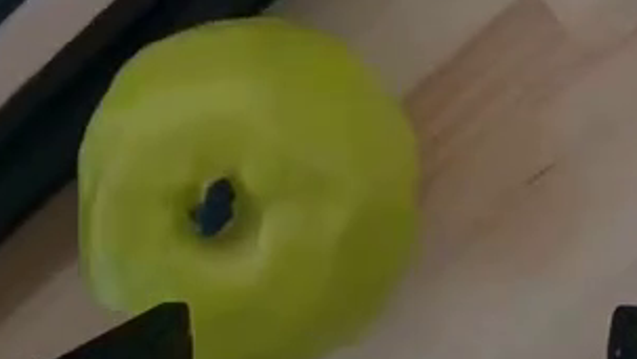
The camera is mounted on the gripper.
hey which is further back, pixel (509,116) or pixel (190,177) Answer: pixel (509,116)
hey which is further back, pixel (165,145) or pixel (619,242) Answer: pixel (619,242)
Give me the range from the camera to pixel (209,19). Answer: 16.2 cm
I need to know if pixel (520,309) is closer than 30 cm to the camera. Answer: yep
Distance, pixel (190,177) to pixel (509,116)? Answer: 8.6 cm
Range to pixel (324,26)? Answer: 16.9 cm
